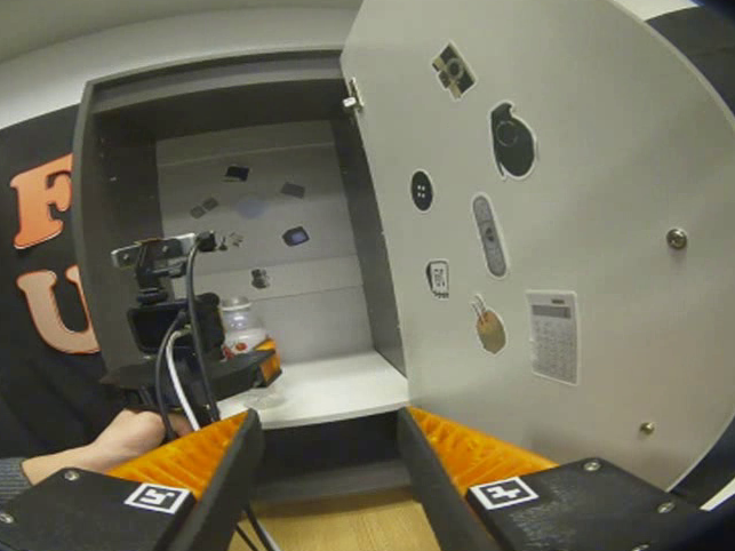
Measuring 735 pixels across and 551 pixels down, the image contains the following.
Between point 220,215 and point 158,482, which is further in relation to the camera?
point 220,215

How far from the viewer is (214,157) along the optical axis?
2.068 feet

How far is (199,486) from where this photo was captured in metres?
0.073

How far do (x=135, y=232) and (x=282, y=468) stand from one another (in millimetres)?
553

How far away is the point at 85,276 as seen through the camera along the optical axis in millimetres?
300

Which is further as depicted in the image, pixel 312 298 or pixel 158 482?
pixel 312 298

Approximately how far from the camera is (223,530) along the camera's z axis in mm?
64

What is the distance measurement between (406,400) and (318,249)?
401 millimetres

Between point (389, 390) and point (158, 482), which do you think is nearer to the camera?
point (158, 482)

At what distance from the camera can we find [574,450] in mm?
160

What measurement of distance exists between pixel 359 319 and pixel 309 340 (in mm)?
120

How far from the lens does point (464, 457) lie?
0.097m

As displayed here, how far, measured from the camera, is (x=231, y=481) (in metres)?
0.085

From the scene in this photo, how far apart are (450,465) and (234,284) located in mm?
648

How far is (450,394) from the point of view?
1.121 ft

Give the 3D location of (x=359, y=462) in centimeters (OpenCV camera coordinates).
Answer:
(-0.3, 39.5, 55.9)

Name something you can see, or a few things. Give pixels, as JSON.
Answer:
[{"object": "cabinet door", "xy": [596, 198]}]

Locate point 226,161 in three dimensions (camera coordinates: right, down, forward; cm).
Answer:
(-28.3, -27.5, 64.1)
